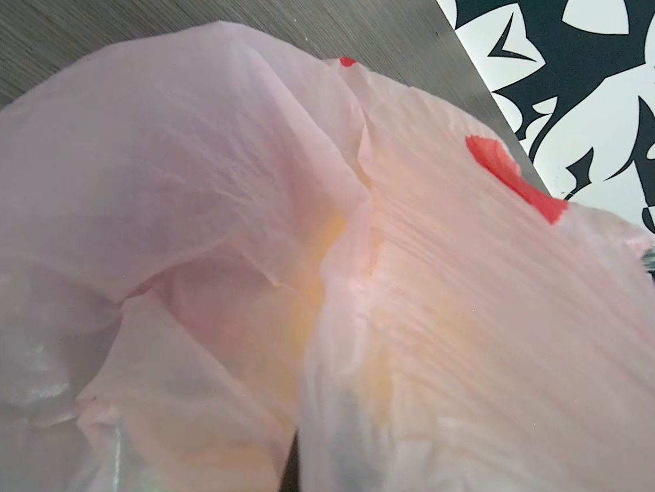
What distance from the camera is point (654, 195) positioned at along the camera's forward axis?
0.699 metres

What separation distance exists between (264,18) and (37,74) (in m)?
0.150

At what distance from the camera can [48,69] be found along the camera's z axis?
16.3 cm

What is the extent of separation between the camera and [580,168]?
68.7cm

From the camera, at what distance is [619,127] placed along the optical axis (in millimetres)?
595

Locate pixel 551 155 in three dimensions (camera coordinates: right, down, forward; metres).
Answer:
(0.401, -0.154, 0.675)

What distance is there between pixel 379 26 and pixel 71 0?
0.271 meters

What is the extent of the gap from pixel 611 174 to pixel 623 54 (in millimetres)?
248

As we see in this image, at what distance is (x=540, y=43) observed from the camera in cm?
50.5

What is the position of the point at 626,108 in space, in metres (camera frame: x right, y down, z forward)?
(0.454, -0.197, 0.563)

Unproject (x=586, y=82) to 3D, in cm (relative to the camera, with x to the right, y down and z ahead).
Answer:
(38.1, -22.7, 54.2)

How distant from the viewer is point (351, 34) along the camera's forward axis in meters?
0.323

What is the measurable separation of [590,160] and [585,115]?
0.108 metres

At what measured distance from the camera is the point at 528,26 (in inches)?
19.32

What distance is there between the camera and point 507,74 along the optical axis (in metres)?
0.556

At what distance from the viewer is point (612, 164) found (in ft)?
2.175

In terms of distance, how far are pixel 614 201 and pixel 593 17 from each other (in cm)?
39.7
